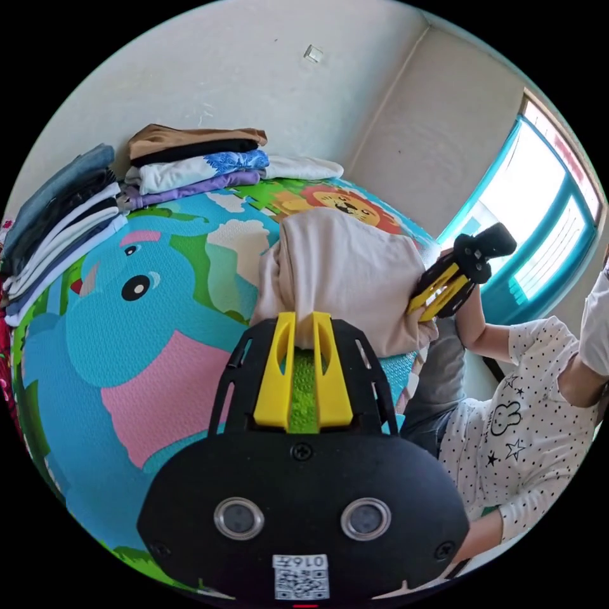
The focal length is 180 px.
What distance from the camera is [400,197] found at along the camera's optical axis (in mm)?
1370

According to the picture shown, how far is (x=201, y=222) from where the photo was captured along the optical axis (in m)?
0.286

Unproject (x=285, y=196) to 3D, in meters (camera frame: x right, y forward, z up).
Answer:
(-0.056, 0.448, 0.319)

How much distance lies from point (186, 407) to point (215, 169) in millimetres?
479

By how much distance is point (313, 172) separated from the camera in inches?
23.69

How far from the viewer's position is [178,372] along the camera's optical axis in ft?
0.477

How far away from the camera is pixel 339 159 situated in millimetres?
1257

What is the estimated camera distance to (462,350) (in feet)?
1.305

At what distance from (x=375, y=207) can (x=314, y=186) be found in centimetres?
26.7

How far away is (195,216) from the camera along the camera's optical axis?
0.293 m

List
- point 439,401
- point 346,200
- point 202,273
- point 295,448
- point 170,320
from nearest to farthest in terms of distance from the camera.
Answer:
point 295,448, point 170,320, point 202,273, point 439,401, point 346,200

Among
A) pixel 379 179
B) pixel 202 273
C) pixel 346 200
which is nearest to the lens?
pixel 202 273

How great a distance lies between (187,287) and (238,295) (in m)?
0.071

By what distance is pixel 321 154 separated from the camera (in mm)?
1057

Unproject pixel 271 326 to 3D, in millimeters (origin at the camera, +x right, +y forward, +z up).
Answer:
(-20, 104, -10)

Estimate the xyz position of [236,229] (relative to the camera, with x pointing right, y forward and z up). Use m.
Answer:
(-0.128, 0.300, 0.148)

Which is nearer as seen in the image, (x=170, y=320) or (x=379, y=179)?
(x=170, y=320)

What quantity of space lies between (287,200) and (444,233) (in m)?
1.697

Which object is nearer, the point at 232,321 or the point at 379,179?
the point at 232,321

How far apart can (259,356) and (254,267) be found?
0.649 ft

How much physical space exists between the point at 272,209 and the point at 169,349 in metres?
0.365

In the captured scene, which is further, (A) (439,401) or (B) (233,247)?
(A) (439,401)

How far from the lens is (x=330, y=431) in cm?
5.9
